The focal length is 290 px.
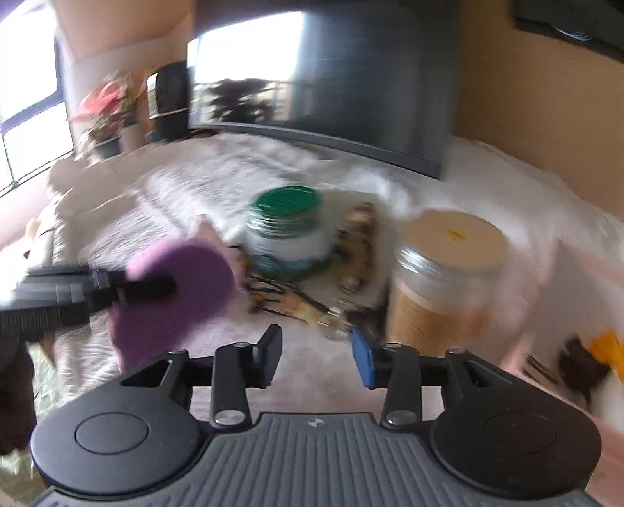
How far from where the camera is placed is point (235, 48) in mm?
477

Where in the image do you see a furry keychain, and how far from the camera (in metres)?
(357, 242), 0.287 metres

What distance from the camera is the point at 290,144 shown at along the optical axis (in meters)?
0.502

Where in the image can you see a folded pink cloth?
[207, 234]

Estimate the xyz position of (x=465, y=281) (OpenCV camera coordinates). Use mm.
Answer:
(85, 11, 151)

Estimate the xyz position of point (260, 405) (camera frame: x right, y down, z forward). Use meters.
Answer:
(-0.040, 0.102, 0.190)

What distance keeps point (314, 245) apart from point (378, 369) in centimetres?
18.5

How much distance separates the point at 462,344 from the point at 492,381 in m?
0.124

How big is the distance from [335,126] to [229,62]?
1.142ft

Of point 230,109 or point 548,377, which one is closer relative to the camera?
point 548,377

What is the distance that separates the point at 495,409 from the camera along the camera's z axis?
5.1 cm

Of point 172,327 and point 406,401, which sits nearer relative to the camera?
point 406,401

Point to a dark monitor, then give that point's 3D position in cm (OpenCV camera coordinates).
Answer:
[332, 78], at (2.2, -25.8, 35.0)

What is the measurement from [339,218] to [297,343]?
0.163m

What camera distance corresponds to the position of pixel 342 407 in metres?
0.187

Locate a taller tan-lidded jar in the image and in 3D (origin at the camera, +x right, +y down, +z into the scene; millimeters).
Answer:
[445, 281], at (74, 10, 157)

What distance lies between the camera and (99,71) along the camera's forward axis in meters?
0.958

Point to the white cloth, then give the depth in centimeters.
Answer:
(164, 187), 48.6 centimeters

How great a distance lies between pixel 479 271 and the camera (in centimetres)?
14.5

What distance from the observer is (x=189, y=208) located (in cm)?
40.8

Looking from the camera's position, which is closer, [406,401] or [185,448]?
[185,448]

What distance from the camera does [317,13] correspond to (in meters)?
0.312

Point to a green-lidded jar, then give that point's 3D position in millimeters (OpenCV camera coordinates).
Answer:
(287, 230), at (-25, -28, 251)
